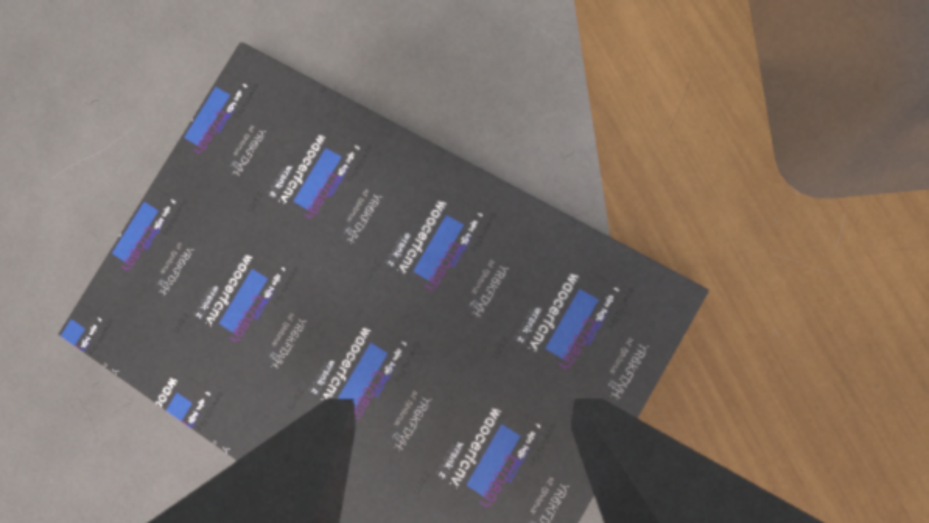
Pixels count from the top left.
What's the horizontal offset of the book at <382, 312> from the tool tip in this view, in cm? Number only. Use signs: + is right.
-2.6
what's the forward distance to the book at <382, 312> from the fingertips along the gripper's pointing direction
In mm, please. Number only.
52
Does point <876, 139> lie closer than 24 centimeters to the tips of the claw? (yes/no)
Yes.
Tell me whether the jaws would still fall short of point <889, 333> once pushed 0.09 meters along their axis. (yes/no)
No.
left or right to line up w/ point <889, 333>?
right
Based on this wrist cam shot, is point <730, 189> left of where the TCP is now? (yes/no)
No.
